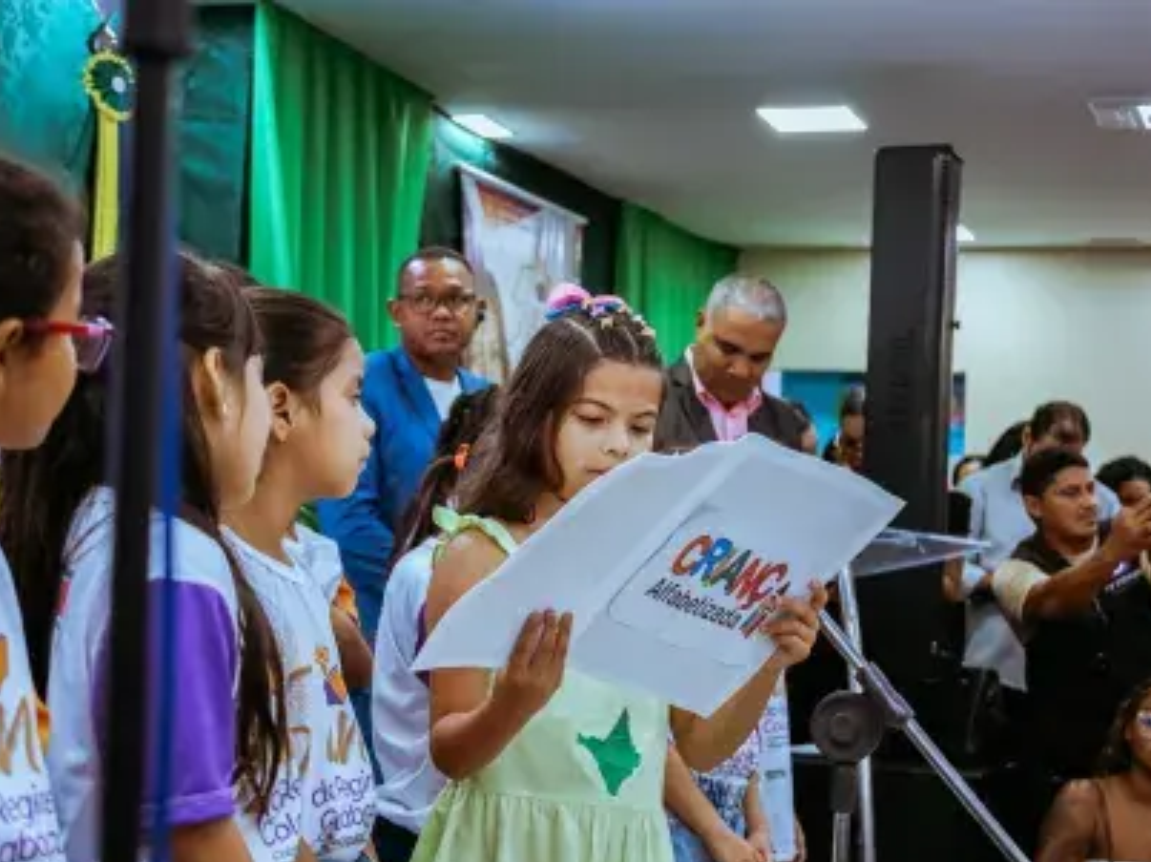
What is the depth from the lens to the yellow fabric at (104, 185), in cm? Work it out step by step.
Edge pixels: (109, 114), (101, 258)
Real span parallel to the image plane ~ 27.0 cm
Span in the image = sqrt((109 - 101)**2 + (258 - 114)**2) = 144 px
Focal length ~ 1880 px
Distance from the camera = focal length * real span / span in the image = 1880 * 27.0 / 144 = 352.5 cm
